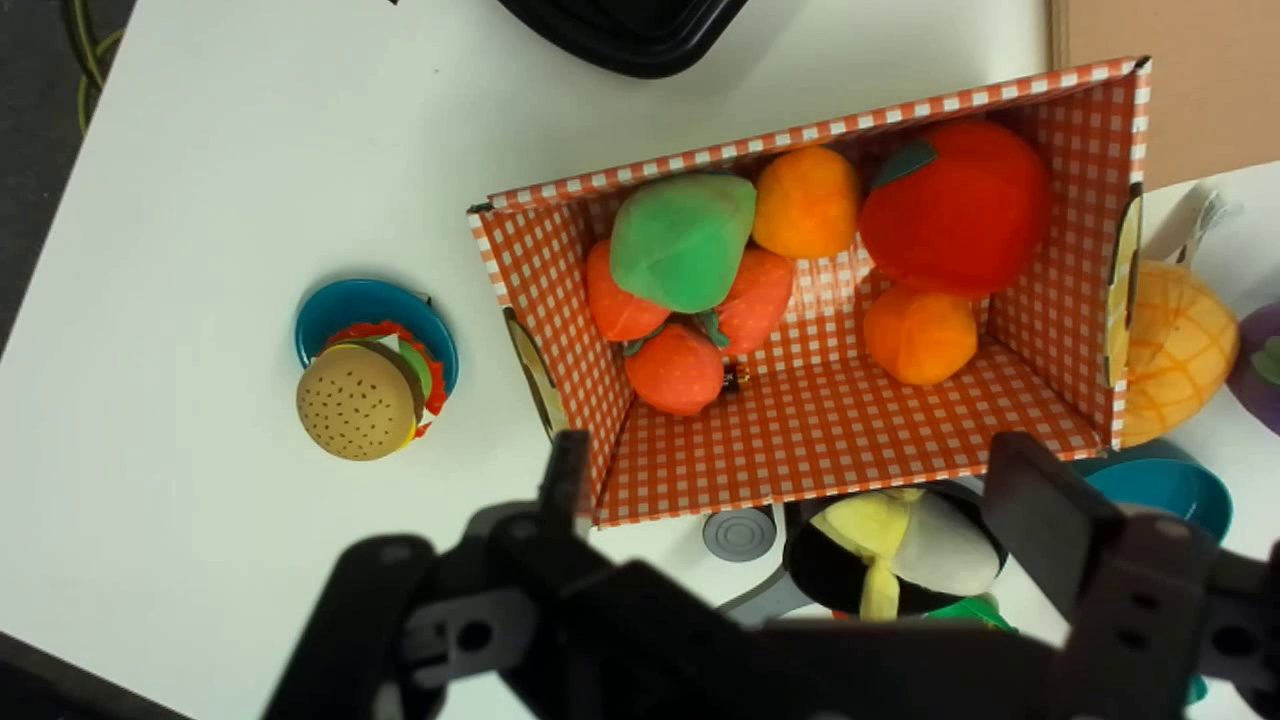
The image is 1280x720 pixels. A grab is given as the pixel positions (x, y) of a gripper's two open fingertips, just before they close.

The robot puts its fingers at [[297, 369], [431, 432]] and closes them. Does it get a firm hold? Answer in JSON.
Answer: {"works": true}

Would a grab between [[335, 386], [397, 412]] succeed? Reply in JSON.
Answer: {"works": false, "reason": "too_narrow"}

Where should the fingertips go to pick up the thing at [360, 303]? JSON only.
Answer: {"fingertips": [[293, 366], [438, 432]]}

